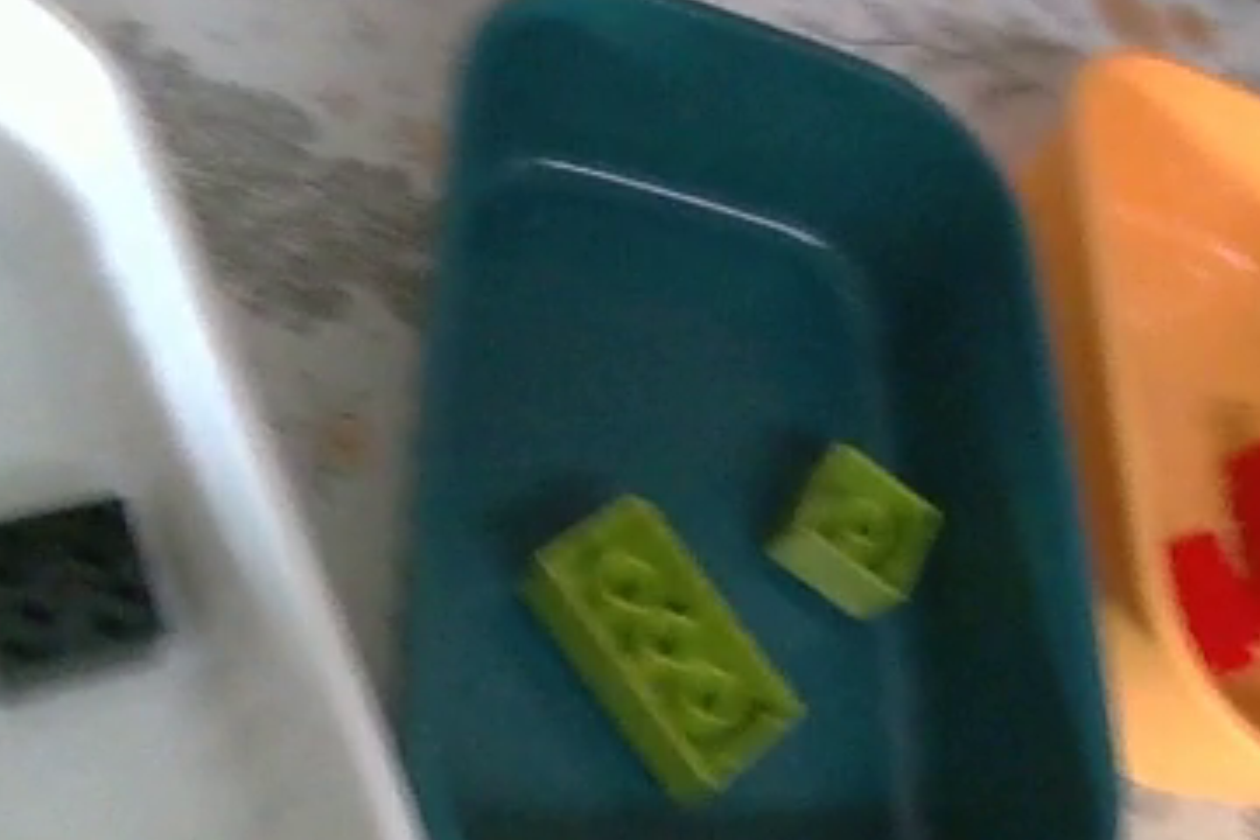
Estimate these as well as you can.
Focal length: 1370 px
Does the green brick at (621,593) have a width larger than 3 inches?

No

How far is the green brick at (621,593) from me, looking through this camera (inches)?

12.8 inches

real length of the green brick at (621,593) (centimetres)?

6.8 centimetres

